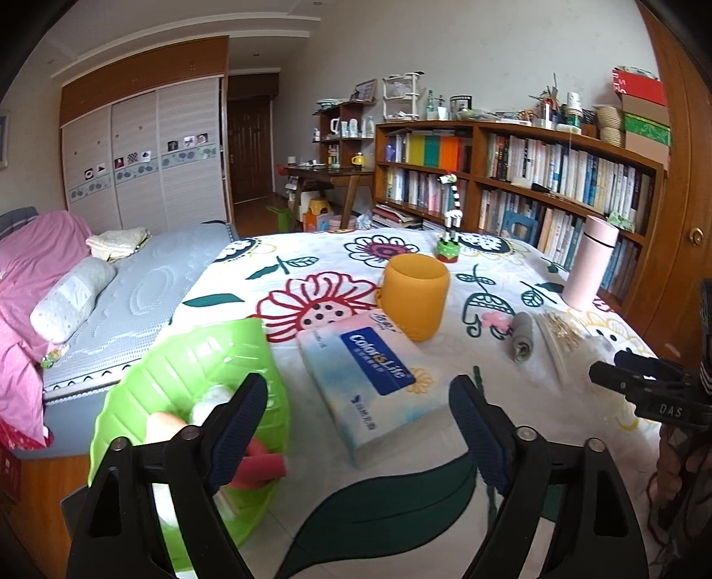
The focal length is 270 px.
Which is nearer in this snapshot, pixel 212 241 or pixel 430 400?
pixel 430 400

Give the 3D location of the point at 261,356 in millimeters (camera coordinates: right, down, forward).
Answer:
(-89, 51, 241)

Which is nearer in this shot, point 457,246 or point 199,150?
point 457,246

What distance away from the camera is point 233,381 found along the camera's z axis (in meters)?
0.239

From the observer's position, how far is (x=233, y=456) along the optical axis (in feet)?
0.240

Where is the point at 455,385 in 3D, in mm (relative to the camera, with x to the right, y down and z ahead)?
(42, 36, 109)

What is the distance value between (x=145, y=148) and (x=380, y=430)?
3.694m

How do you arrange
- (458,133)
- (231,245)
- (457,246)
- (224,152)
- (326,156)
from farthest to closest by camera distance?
1. (224,152)
2. (326,156)
3. (458,133)
4. (231,245)
5. (457,246)

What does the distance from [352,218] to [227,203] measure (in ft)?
6.381

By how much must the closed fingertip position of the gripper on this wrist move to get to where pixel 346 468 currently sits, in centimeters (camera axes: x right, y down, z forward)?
(-0.8, 8.9, 4.7)

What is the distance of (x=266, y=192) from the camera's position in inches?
191.99

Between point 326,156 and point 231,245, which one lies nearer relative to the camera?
point 231,245

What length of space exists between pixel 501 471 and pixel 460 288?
360mm

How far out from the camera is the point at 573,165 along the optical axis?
0.677 m

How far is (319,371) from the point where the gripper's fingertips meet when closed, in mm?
79

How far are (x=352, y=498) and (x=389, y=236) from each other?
0.507 metres

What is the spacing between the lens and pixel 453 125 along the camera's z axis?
102.7cm

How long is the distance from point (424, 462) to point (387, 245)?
43.4 centimetres

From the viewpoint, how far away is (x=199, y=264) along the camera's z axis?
127.7cm

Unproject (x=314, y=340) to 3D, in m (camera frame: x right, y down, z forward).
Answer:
(-0.036, 0.032, 0.229)

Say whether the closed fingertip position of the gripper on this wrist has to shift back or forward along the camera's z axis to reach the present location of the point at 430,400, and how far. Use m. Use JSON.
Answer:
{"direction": "forward", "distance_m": 0.046}

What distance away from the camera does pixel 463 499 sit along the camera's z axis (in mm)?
151

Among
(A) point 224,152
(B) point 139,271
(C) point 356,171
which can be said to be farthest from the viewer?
(A) point 224,152

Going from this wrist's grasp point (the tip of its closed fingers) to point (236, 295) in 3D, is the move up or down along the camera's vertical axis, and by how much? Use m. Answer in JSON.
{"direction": "up", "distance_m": 0.044}

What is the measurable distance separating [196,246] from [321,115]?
5.581 feet

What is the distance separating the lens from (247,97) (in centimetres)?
347.1

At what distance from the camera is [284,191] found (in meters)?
4.318
